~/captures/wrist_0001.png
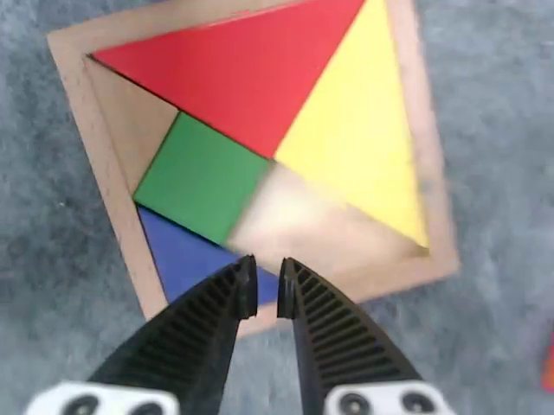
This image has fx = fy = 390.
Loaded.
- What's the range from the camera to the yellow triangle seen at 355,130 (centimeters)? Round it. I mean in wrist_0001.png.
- 14 cm
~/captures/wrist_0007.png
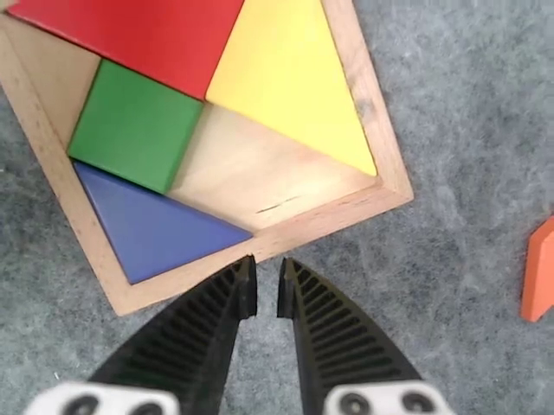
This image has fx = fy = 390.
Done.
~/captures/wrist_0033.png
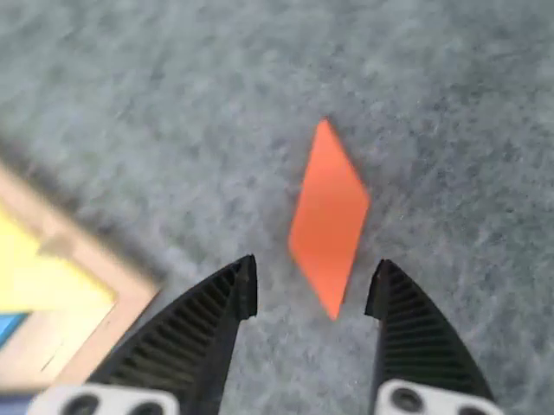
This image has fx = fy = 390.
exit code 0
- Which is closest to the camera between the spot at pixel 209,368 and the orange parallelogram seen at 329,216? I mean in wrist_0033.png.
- The spot at pixel 209,368
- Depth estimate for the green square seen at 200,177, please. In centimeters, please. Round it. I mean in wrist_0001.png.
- 14 cm
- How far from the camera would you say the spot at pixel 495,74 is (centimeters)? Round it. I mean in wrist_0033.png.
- 15 cm
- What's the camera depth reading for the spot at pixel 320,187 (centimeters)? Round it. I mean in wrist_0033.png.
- 15 cm
